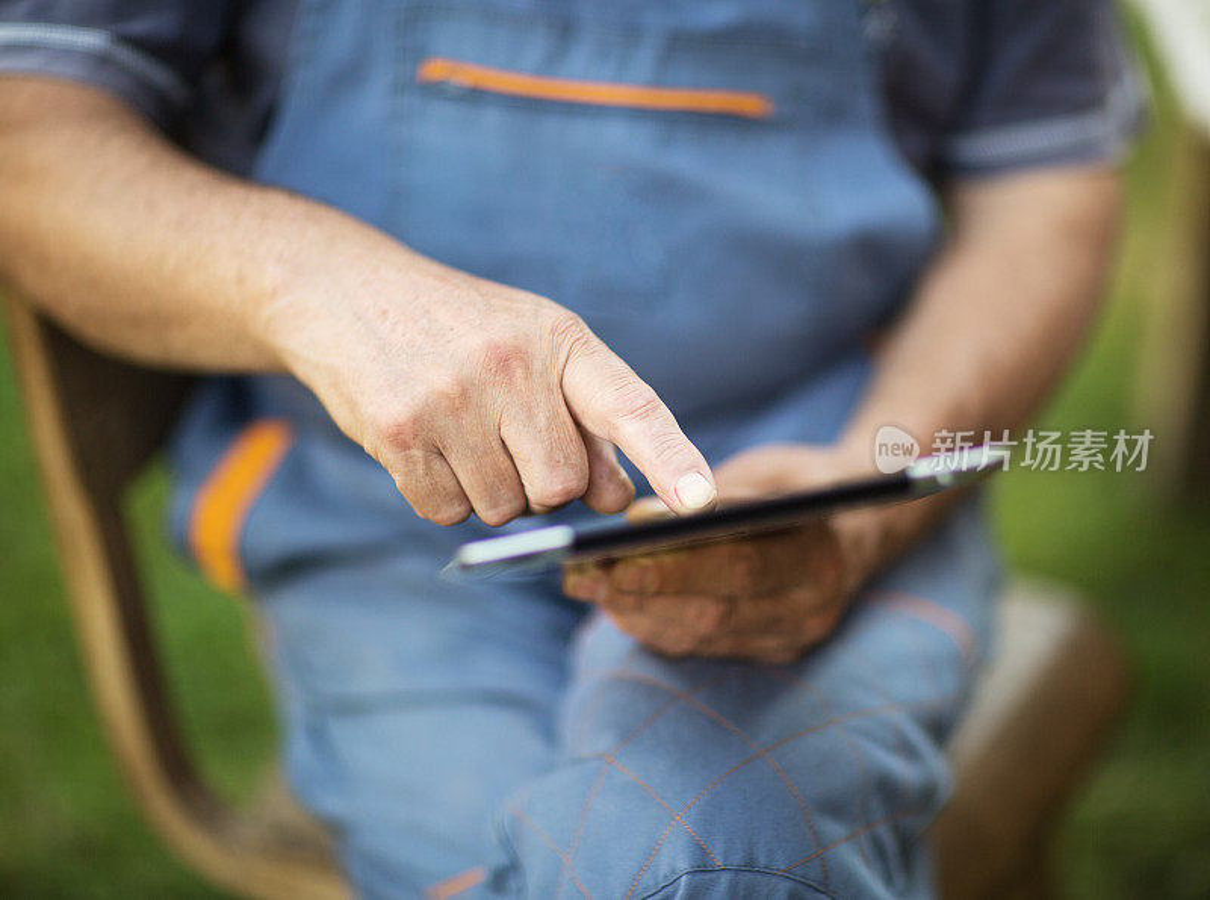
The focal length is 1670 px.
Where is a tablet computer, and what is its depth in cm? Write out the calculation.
Location: (711, 524)
Opposite edges: (443, 574), (1002, 460)
Apparent span = sqrt((1002 - 443)^2 + (574 - 460)^2) = 571 px
Actual span ≈ 21.7 cm
Depth = focal length * actual span / apparent span = 1670 * 21.7 / 571 = 63.5 cm
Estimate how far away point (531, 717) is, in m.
0.899
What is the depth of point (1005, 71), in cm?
104.3
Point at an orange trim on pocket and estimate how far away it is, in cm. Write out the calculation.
Location: (592, 90)
Opposite edges: (416, 71), (770, 111)
Apparent span = sqrt((770 - 416)^2 + (111 - 71)^2) = 356 px
Actual span ≈ 17.9 cm
Depth = focal length * actual span / apparent span = 1670 * 17.9 / 356 = 84.0 cm
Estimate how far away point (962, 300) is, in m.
1.021
